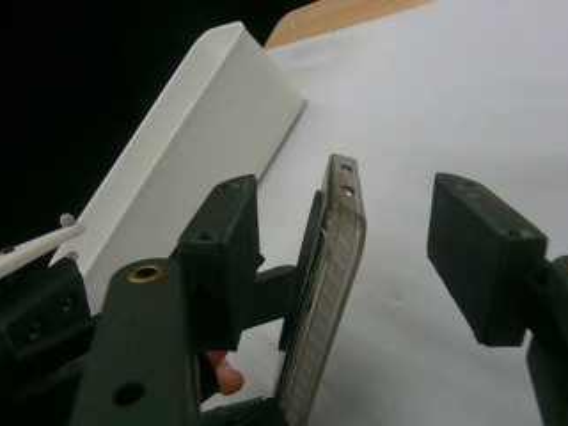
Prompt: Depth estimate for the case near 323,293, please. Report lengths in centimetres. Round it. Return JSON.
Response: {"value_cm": 9}

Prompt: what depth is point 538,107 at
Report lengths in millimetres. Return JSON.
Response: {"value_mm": 209}

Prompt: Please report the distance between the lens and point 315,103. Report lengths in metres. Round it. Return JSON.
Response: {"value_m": 0.38}

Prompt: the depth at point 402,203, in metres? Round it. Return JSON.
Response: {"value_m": 0.25}

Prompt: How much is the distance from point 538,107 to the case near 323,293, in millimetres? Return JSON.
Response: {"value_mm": 198}

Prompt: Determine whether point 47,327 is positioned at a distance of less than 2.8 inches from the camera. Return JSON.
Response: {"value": false}

